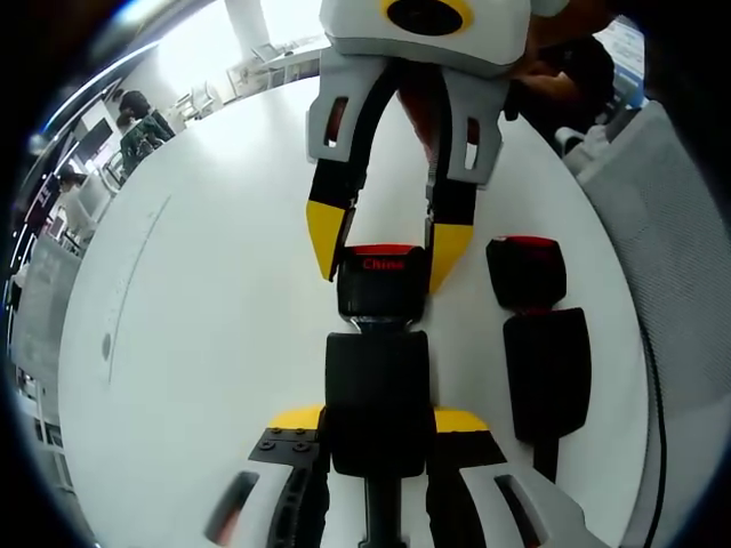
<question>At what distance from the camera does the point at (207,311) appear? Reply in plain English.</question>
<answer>The depth of the point at (207,311) is 6.3 inches.</answer>
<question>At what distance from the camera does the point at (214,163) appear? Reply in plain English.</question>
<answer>The depth of the point at (214,163) is 10.0 inches.</answer>
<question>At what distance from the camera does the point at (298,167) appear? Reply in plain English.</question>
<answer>The depth of the point at (298,167) is 8.6 inches.</answer>
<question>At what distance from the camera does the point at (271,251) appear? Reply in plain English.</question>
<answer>The depth of the point at (271,251) is 6.9 inches.</answer>
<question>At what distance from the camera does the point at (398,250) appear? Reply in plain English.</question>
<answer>The depth of the point at (398,250) is 5.2 inches.</answer>
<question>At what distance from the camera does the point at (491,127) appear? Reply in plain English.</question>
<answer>The depth of the point at (491,127) is 3.4 inches.</answer>
